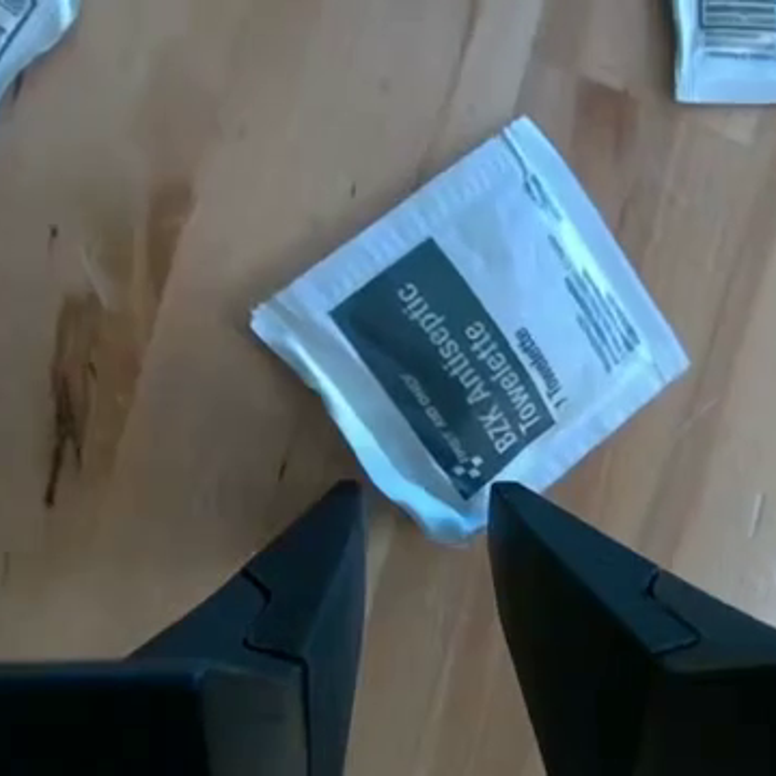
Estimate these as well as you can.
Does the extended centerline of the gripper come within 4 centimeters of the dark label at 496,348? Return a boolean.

True

